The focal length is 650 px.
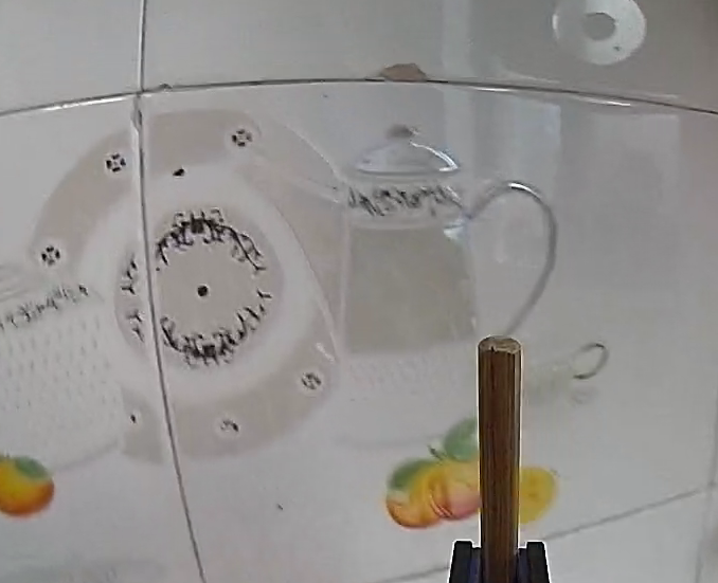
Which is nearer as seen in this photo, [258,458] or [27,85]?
[27,85]

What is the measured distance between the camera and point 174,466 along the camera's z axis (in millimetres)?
281

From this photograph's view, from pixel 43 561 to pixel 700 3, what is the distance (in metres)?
0.465

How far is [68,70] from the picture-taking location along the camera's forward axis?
0.248 meters

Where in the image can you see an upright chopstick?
[498,517]

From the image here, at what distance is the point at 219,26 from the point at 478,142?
0.132 metres

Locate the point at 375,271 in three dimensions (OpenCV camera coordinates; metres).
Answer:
(0.007, -0.009, 0.298)

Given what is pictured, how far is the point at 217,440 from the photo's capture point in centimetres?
28.6

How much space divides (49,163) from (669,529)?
1.368ft

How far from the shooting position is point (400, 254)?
11.81 inches

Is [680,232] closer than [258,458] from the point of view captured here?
No

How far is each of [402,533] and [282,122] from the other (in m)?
0.209

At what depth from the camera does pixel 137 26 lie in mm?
254

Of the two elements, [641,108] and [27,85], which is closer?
[27,85]

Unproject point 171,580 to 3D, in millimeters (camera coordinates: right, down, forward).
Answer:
(-97, 134, 286)

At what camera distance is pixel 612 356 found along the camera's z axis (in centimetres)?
34.2

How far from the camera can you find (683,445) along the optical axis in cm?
36.9

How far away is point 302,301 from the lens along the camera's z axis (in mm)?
290
